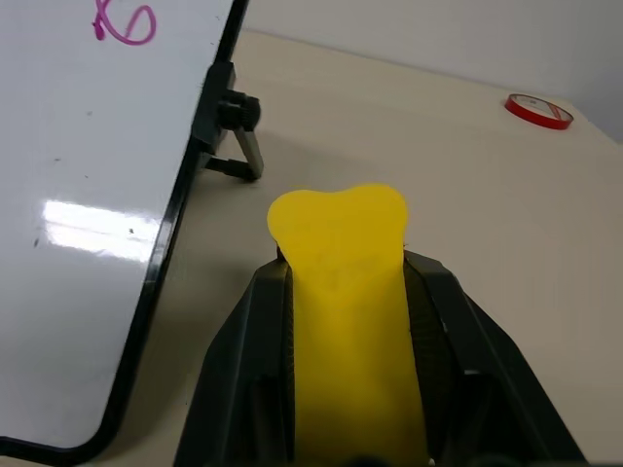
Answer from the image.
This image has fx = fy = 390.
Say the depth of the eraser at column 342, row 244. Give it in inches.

3.8 in

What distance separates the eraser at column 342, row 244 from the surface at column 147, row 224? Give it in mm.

76 mm

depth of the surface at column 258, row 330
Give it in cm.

6.8 cm

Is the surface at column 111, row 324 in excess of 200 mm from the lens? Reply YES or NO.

NO

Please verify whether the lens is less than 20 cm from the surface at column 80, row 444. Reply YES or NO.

YES

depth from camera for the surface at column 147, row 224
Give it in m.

0.136 m

